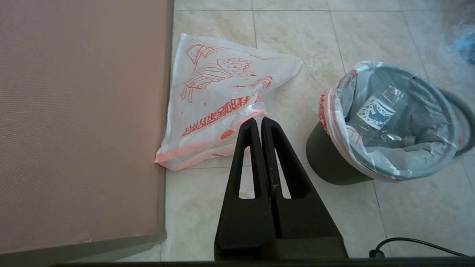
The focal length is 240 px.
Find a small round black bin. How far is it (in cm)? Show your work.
Location: (328, 163)
Opposite edges: (308, 138), (351, 184)
Size in pixels = sqrt((351 - 308)^2 + (184 - 138)^2) = 63 px
Actual size ≈ 16.8 cm
Depth = focal length * actual size / size in pixels = 240 * 16.8 / 63 = 64.0 cm
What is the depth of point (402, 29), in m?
0.983
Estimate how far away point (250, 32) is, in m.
0.908
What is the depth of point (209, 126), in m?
0.484
